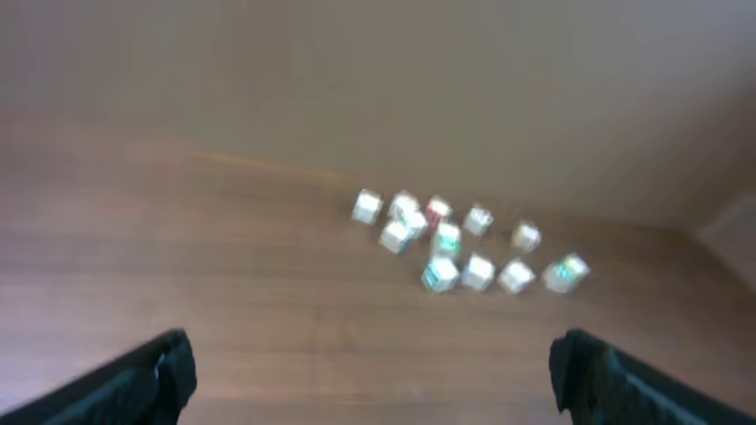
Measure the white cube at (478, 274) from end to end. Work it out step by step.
Physical size: about 4.5 cm
Edge pixels: (472, 287), (486, 258)
Size in pixels = sqrt((486 - 472)^2 + (287 - 258)^2) = 32 px
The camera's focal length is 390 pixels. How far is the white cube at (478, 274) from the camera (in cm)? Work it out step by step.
Distance from the camera = focal length * physical size / size in pixels = 390 * 4.5 / 32 = 54.8 cm
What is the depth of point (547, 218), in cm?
74.6
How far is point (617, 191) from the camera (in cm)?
80.9
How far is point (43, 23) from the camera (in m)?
0.457
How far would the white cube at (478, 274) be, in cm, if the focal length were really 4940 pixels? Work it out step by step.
Distance from the camera = focal length * physical size / size in pixels = 4940 * 4.5 / 32 = 694.7 cm
